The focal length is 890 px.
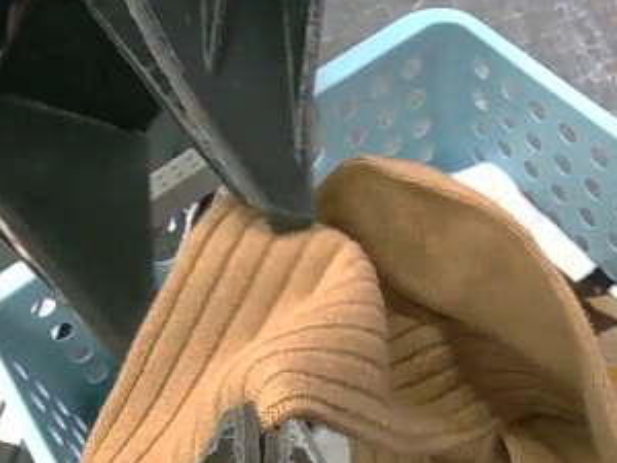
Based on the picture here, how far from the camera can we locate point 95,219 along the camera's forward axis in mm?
251

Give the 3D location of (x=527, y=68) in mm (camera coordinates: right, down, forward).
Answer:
(75, -55, 314)

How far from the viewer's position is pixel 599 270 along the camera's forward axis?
33.4cm

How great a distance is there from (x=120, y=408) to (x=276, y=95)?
7.4 centimetres

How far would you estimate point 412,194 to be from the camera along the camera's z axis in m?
0.195

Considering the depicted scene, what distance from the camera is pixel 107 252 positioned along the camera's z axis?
9.75 inches

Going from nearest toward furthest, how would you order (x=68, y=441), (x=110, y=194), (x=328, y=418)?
(x=328, y=418)
(x=110, y=194)
(x=68, y=441)

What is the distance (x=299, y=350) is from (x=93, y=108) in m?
0.139

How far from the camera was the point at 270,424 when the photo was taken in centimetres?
13.2

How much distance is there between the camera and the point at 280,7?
20.8 cm

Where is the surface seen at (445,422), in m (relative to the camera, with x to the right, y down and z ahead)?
(0.035, 0.049, 0.224)

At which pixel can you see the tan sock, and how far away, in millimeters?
(270, 326), 165 millimeters

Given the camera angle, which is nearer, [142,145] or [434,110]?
[142,145]

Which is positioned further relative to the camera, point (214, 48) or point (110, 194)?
point (110, 194)

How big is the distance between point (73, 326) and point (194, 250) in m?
0.155

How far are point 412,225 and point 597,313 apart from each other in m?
0.138

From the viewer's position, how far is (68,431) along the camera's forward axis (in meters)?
0.300

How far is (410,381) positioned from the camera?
0.218 m
